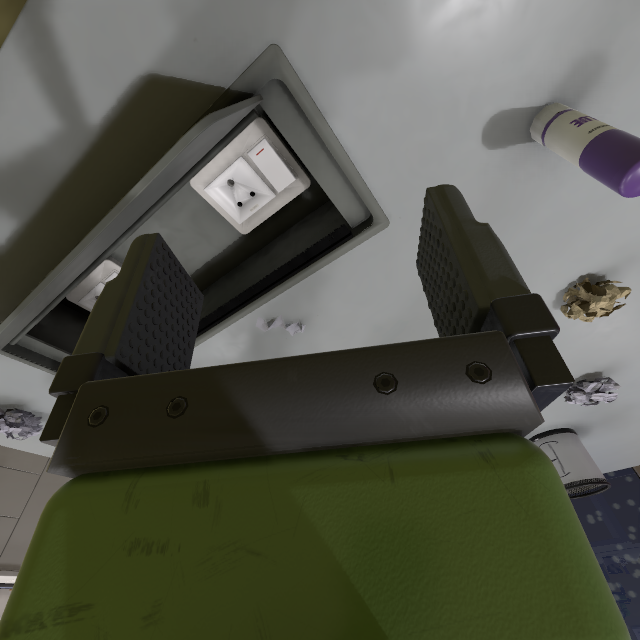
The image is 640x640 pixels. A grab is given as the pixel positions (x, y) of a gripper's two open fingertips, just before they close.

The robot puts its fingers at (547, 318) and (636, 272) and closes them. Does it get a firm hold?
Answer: Yes

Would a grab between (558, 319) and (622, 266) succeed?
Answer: Yes

